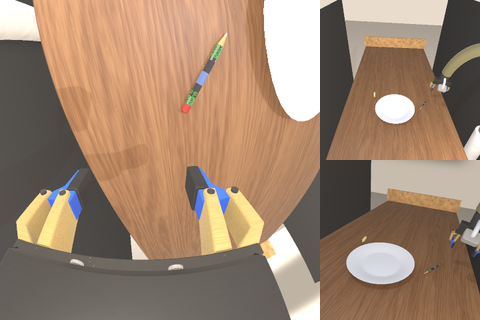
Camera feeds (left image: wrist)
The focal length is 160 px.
### What's the sideways correction so the jaws line up with the pencil?
(A) 63 mm left (B) 63 mm right
B

### Depth estimate for the pencil, please.
(A) 272 mm (B) 137 mm
B

### How far should the fingers shift up or down, in the wrist frame, to be in line with the pencil?
(A) 75 mm down (B) 75 mm up
B

